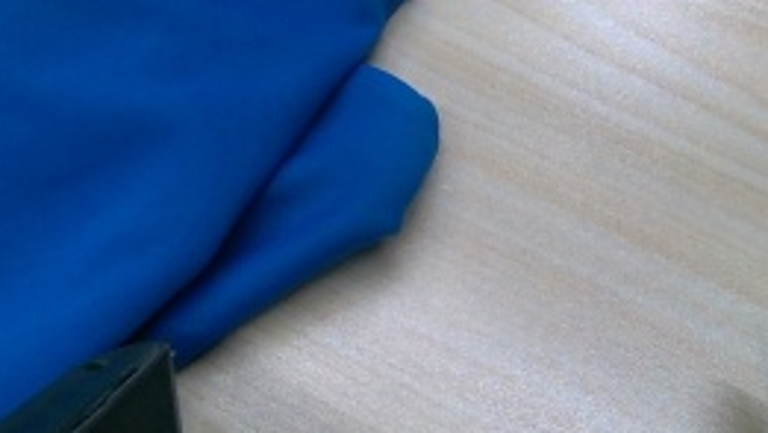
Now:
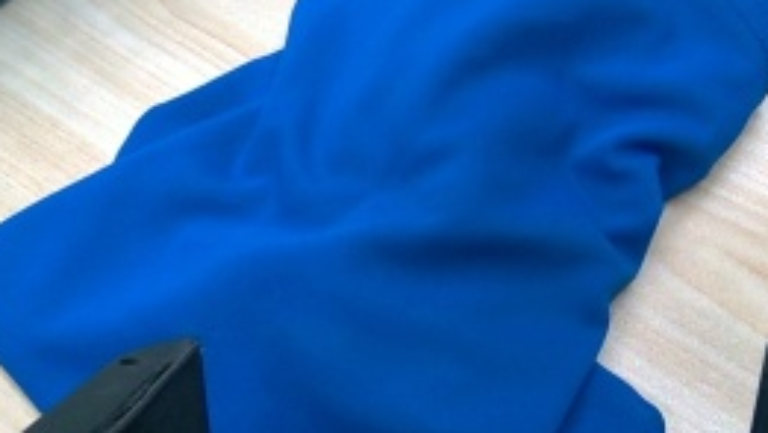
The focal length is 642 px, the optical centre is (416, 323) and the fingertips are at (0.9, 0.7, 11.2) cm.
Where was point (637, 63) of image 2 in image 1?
out of view
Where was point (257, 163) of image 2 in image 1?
out of view
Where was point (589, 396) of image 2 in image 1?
[348, 90]
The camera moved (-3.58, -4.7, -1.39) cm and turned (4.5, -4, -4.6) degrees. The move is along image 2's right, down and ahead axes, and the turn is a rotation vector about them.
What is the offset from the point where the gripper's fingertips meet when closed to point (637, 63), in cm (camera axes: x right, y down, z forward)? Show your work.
In image 1: out of view, so can't triangulate
Depth ≈ 15.0 cm
Right of the camera = (x - centre x) * depth / focal length = (637 - 416) * 15.0 / 642 = 5.2 cm
Down from the camera = (y - centre y) * depth / focal length = (63 - 323) * 15.0 / 642 = -6.1 cm
From the fingertips = (right, down, depth) - fingertips = (5.2, -6.1, 15.0) - (0.9, 0.7, 11.2) = (4.3, -6.8, 3.8) cm
Would closing now pinch that exact spot? no
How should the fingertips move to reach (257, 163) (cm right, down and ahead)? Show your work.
In image 1: out of view, so can't triangulate
Depth ≈ 15.0 cm
Right of the camera = (x - centre x) * depth / focal length = (257 - 416) * 15.0 / 642 = -3.7 cm
Down from the camera = (y - centre y) * depth / focal length = (163 - 323) * 15.0 / 642 = -3.7 cm
From the fingertips = (right, down, depth) - fingertips = (-3.7, -3.7, 15.0) - (0.9, 0.7, 11.2) = (-4.6, -4.4, 3.8) cm
Would closing now pinch that exact spot? no
